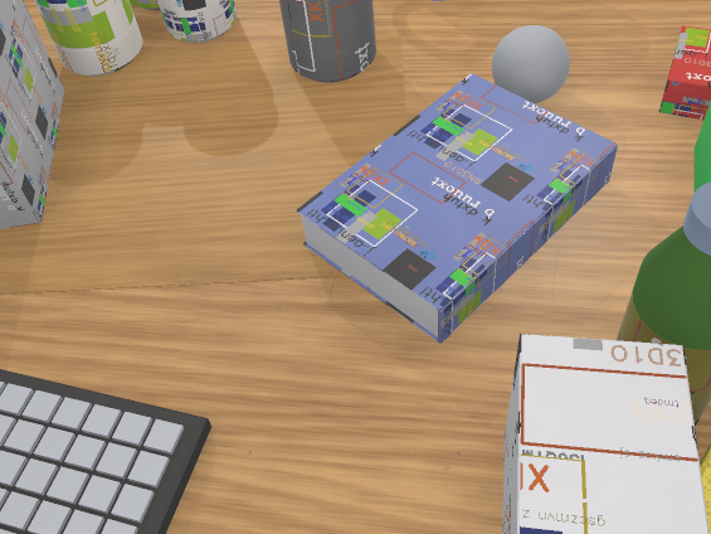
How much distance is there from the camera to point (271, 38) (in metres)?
0.656

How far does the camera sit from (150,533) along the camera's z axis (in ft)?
1.243

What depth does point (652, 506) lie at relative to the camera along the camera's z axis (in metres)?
0.287

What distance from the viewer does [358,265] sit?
0.471 meters

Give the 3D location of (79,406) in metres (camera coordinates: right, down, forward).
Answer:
(-0.153, 0.077, 0.424)

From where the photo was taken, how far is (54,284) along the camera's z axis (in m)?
0.504

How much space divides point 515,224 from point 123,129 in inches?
12.47

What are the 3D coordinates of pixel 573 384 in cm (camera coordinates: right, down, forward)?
(8.9, 4.8, 32.1)

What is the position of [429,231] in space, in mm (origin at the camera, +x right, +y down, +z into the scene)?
(44, -21, 462)

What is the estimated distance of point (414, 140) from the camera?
1.682ft

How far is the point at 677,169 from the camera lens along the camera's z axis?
0.523 meters

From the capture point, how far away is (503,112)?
522 mm

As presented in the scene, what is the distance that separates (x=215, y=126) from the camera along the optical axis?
589 millimetres
